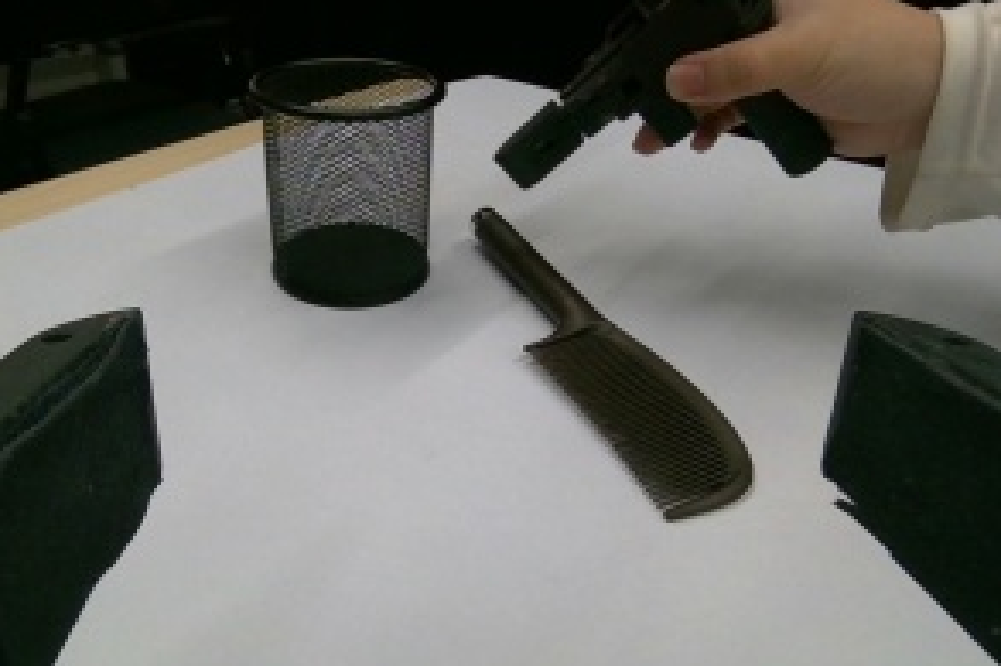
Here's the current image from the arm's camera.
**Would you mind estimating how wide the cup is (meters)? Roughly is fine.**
0.07

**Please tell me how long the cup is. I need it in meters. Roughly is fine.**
0.13

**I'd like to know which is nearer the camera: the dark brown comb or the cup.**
dark brown comb

